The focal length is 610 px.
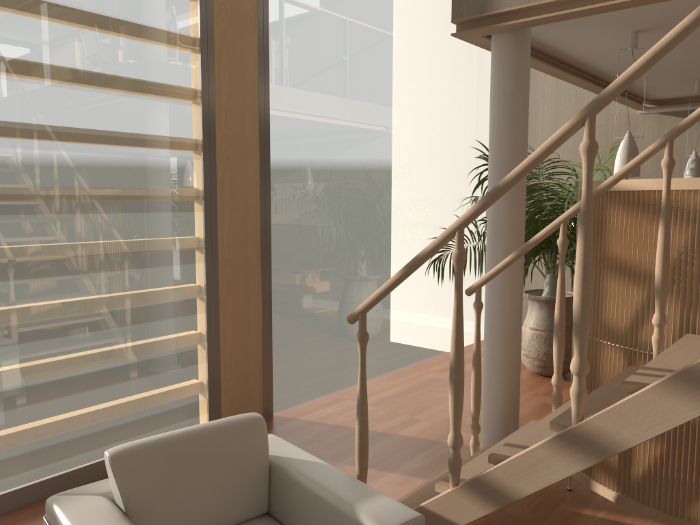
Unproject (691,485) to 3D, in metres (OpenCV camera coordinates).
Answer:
(1.48, 0.97, 2.64)

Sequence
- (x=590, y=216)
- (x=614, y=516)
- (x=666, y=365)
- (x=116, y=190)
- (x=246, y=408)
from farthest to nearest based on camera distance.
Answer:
(x=246, y=408)
(x=116, y=190)
(x=614, y=516)
(x=666, y=365)
(x=590, y=216)

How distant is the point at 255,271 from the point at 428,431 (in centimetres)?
159

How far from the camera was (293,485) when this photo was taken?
7.01 ft

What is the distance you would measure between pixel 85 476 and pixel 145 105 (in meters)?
2.08

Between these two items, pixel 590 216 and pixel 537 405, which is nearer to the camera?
pixel 590 216

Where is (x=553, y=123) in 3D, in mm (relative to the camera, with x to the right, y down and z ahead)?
(2132, -1458, 6354)

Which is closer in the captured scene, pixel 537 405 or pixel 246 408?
pixel 246 408

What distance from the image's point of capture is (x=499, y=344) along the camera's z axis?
10.7 ft

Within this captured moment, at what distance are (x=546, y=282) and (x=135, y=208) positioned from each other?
3.55 m

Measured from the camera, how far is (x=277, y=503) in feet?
7.23

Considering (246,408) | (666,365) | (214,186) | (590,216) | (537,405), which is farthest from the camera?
(537,405)

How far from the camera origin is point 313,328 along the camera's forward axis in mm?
4644

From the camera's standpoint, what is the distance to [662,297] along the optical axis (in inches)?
98.1

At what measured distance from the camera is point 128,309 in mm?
3437

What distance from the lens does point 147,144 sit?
11.4 feet

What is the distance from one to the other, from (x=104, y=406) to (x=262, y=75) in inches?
90.7

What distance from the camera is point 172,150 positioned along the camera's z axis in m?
3.59

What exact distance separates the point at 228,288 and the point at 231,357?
465 millimetres

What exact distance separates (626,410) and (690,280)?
1.15 m

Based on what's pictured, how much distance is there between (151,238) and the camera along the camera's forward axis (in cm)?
352

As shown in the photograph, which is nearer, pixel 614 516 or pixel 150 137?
pixel 614 516

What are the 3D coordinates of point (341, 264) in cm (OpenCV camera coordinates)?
(-7, 2, 485)
